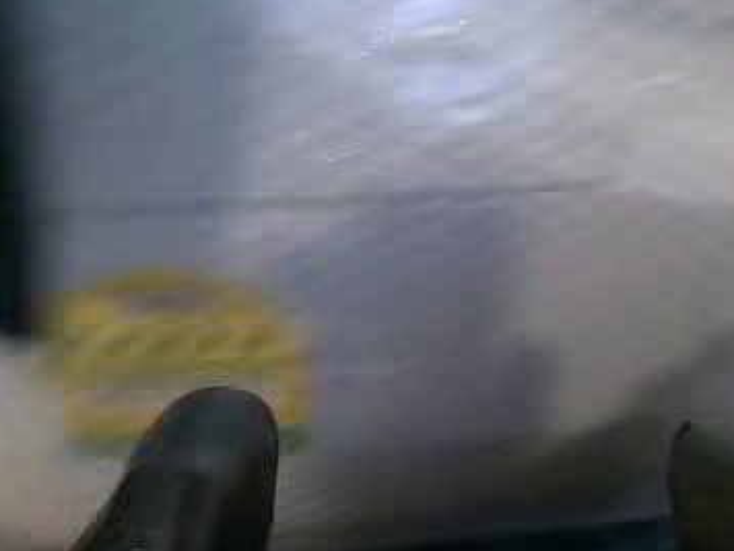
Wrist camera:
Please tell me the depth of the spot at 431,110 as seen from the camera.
26.2 centimetres, roughly.
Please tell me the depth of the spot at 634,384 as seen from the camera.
34.7 centimetres, roughly.
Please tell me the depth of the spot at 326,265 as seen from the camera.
28.8 centimetres, roughly.
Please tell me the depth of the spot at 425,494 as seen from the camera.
36.3 centimetres, roughly.
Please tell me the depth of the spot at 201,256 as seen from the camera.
28.1 centimetres, roughly.
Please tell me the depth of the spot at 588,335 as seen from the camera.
32.5 centimetres, roughly.
